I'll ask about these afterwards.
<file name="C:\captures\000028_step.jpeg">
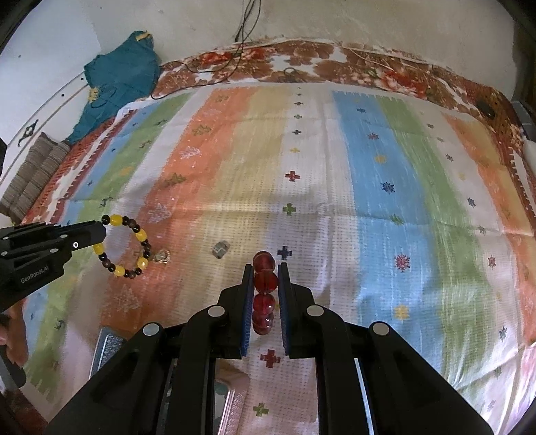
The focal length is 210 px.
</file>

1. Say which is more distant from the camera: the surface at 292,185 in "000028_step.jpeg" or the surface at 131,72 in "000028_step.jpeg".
the surface at 131,72 in "000028_step.jpeg"
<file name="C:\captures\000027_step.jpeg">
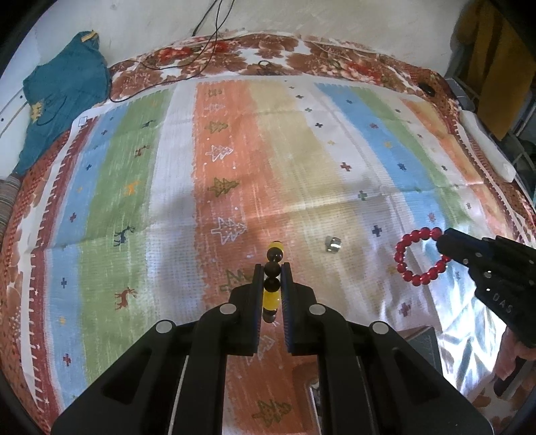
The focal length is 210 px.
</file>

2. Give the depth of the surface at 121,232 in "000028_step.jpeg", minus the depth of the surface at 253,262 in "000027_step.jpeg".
4.8 centimetres
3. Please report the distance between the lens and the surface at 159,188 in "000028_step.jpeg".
32.0 centimetres
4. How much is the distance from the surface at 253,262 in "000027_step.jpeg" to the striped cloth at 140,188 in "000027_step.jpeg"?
20.0 centimetres
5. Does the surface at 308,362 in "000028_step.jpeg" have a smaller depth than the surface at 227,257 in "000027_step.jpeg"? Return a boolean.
true
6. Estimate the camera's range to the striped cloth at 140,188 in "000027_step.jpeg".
25.8 centimetres
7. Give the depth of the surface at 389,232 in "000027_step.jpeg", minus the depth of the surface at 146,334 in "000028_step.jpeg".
20.0 centimetres
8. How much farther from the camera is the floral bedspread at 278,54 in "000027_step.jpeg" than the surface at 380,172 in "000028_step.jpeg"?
23.9 centimetres
